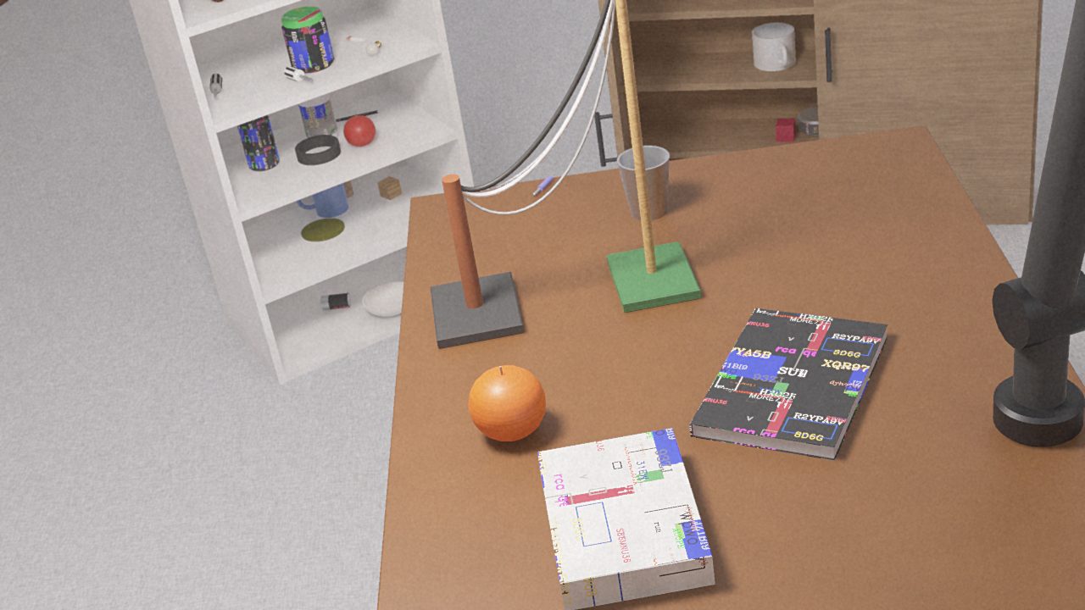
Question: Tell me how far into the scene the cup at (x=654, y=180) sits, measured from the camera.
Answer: 6.1 ft.

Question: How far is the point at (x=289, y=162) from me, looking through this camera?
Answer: 9.9 ft.

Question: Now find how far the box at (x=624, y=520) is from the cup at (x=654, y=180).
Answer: 2.0 ft.

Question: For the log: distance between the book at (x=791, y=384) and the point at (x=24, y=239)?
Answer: 9.1 ft.

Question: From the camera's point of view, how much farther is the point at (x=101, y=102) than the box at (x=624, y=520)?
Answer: 10.3 ft.

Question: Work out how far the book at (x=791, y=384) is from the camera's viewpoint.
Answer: 5.0 ft.

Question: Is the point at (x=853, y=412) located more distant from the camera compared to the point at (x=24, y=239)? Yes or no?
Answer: No.

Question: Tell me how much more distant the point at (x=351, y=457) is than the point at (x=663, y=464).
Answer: 4.5 ft.

